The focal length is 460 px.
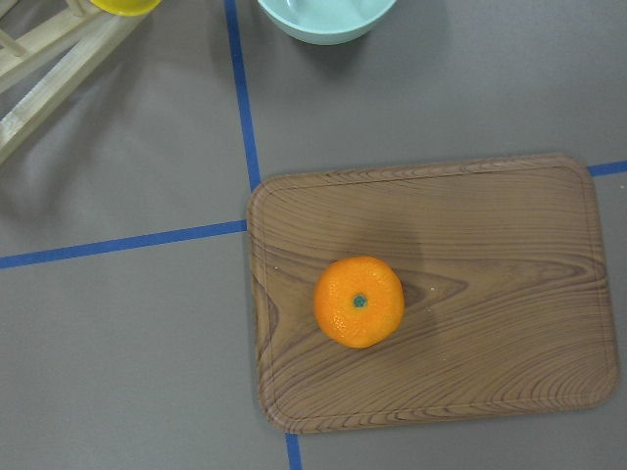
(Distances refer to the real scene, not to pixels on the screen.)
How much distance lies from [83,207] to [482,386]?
1.239 feet

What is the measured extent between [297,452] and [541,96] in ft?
1.247

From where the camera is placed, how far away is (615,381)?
380 millimetres

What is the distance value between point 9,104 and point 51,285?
6.78 inches

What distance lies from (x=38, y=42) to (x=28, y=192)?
12.9 centimetres

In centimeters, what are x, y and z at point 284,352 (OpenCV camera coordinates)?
(-2.5, 9.7, 38.3)

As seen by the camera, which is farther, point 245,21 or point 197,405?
point 245,21

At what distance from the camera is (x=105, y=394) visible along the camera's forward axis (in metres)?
0.387

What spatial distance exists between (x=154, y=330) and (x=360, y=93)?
278 millimetres

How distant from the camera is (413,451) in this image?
378mm

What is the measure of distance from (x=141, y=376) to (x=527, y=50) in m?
0.451

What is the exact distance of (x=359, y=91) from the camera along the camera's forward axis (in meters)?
0.416

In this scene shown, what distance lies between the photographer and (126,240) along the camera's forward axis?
40.2 centimetres

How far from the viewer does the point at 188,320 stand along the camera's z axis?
39.3cm

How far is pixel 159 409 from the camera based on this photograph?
38.5cm

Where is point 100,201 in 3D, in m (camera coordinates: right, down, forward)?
(-0.190, -0.033, 0.406)

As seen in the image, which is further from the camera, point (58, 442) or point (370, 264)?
point (58, 442)

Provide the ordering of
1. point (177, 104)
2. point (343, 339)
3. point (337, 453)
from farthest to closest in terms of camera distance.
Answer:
point (177, 104)
point (337, 453)
point (343, 339)

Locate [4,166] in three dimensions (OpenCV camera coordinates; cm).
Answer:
(-28.0, -6.4, 41.0)

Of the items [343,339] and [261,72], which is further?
[261,72]

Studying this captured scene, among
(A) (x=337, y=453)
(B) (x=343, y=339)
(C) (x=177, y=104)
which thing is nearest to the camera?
(B) (x=343, y=339)

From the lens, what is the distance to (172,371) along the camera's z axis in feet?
1.275

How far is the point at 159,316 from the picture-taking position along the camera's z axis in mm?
394
